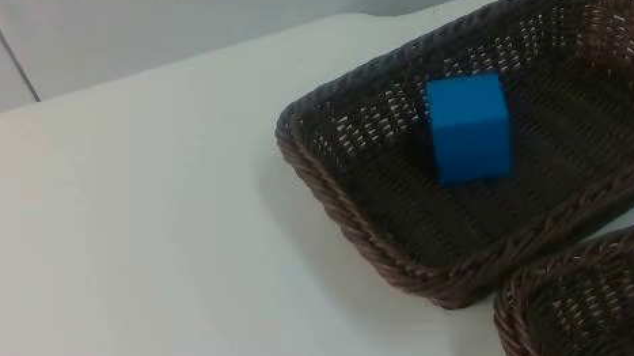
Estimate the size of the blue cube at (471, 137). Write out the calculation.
Physical size ≈ 6.7 cm
Opposite edges: (463, 78), (477, 179)
Apparent size = √((477 - 463)² + (179 - 78)²) = 102 px
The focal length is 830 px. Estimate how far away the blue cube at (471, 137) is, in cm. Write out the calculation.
Distance from the camera = focal length · physical size / apparent size = 830 · 6.7 / 102 = 54.5 cm
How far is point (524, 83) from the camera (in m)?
0.622
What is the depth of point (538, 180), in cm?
55.6
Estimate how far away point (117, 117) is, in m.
0.668
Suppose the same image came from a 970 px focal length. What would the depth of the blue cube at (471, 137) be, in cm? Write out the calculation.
Distance from the camera = focal length · physical size / apparent size = 970 · 6.7 / 102 = 63.7 cm
